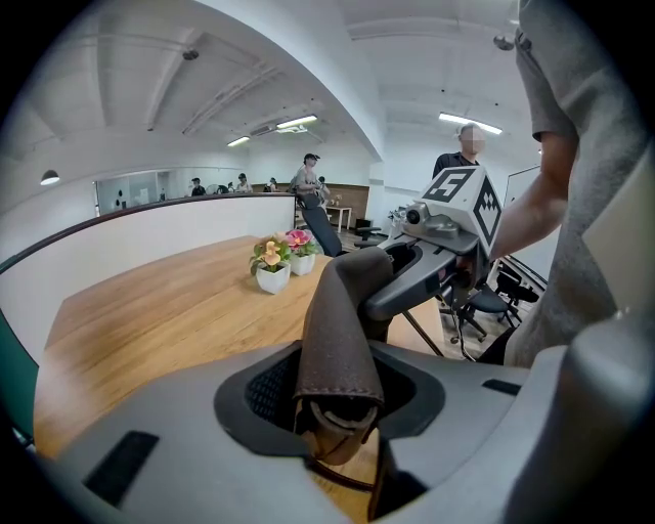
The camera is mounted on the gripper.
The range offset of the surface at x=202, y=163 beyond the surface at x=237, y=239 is 3071 mm.
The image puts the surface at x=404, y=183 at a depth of 3409 mm.
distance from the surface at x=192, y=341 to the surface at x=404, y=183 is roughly 4428 mm
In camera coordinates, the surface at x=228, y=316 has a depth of 291 mm.
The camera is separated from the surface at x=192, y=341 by 214 mm.
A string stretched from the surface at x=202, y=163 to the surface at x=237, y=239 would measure 5812 mm.
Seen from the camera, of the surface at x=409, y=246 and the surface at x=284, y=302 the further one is the surface at x=284, y=302.
